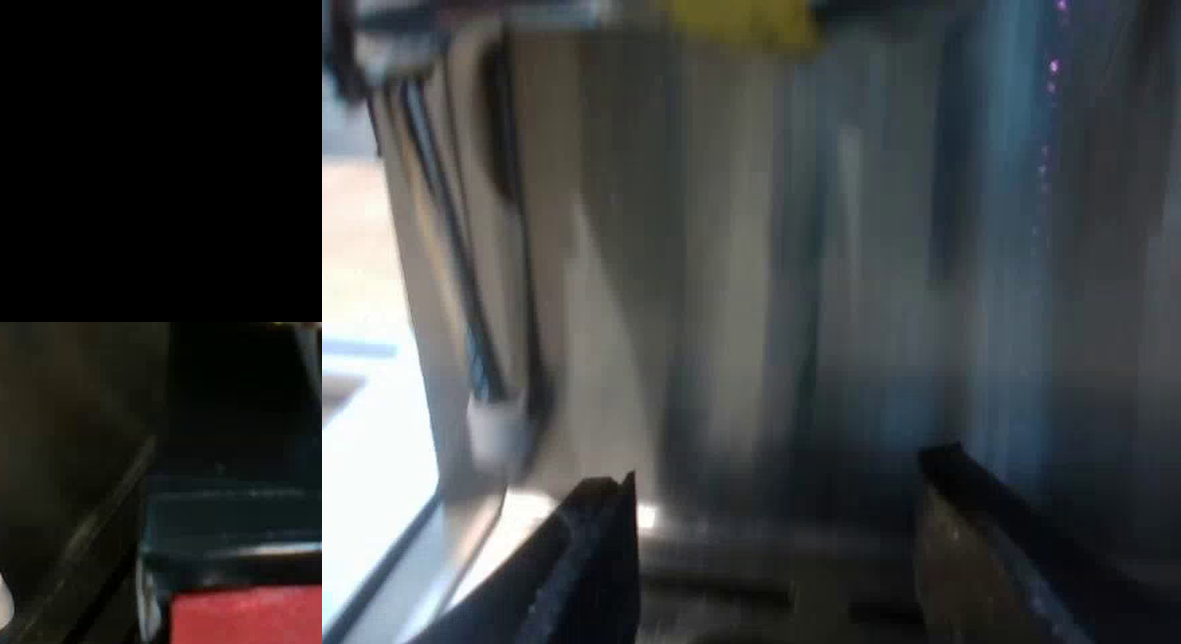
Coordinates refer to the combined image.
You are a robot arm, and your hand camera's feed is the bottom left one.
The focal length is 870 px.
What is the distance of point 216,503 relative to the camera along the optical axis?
0.09m

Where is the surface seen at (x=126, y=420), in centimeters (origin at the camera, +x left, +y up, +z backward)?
(1.1, 2.1, -28.5)

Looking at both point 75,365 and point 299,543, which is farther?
point 75,365

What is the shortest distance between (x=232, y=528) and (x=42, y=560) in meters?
0.18

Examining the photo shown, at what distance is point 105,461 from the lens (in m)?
0.28

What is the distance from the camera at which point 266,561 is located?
0.09m

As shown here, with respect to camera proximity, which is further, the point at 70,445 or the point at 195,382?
the point at 70,445

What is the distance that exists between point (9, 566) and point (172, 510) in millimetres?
162

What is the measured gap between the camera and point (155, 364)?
0.29 metres

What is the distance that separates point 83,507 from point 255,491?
0.19 m

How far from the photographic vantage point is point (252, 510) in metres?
0.09

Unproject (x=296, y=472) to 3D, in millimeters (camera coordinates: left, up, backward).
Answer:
(-15, 1, -94)

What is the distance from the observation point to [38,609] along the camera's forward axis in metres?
0.26

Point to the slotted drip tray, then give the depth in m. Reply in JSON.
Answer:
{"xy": [79, 638], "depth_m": 0.255}

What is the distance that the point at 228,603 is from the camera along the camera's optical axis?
0.292 ft

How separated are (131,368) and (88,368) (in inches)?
0.98

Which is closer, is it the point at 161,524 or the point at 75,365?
the point at 161,524

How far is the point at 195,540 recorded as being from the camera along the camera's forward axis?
8.9cm
